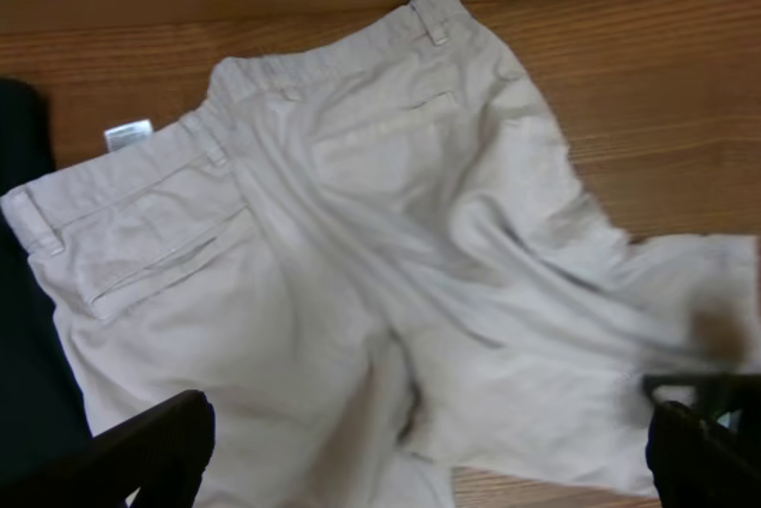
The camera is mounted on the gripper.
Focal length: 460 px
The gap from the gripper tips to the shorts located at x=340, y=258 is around 31.1 centimetres.
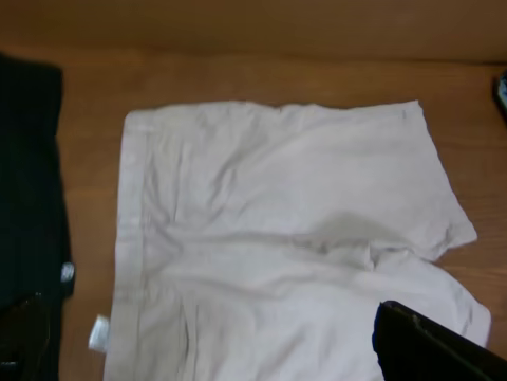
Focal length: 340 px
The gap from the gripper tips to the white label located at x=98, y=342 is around 44.0 centimetres.
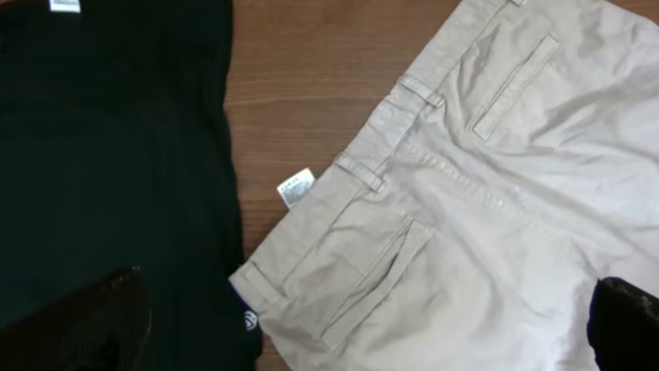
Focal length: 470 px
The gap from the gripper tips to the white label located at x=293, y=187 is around 37.7 centimetres.
